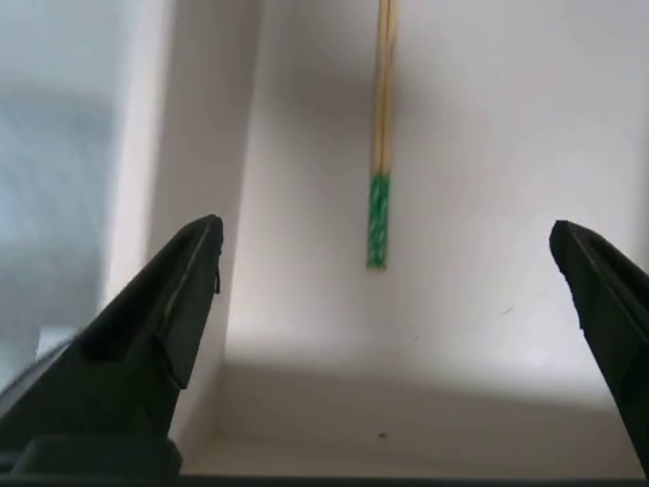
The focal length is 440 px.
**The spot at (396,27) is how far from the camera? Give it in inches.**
12.8

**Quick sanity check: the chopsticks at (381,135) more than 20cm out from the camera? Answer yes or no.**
yes

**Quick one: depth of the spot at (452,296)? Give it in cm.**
33.9

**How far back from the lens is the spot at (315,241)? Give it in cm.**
34.8

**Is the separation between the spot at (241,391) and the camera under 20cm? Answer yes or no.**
no

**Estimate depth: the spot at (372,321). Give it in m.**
0.346

